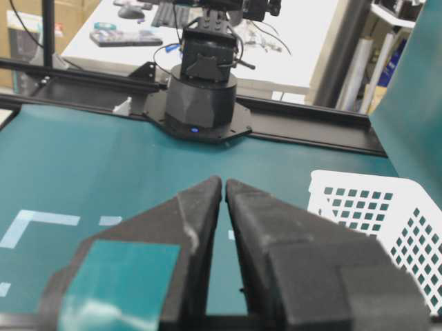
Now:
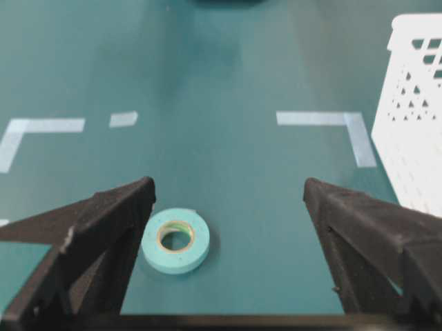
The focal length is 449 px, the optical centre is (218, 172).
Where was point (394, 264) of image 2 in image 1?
on the gripper
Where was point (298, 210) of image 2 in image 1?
[238, 301]
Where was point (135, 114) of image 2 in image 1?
[119, 217]
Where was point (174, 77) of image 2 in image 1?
[153, 195]
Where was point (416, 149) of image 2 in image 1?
hidden
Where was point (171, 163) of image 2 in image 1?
hidden
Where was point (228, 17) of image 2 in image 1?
[198, 158]
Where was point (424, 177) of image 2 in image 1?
hidden
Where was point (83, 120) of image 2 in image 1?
[78, 217]
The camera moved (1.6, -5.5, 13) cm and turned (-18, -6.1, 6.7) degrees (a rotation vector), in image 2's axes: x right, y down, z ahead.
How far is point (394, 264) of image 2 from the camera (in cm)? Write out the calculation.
In image 1: it moves with the camera, so can't triangulate
Depth ~ 9.1 cm
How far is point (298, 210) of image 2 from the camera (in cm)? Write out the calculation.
In image 1: (238, 301)
Lens distortion: small
Corrected for the turn = (238, 301) rotated by (18, 6.1, -6.7) degrees = (291, 151)
Disparity in y = 151 - 210 = -59 px
Pixels from centre = 151 - 172 = -21 px
Depth = (focal length * move down - pixels from centre * move ahead) / disparity = (449 * (-5.5) - (-21) * 13) / (-59) = (-2469.5 - (-273)) / (-59) = -2196.5 / (-59) = 37.2 cm
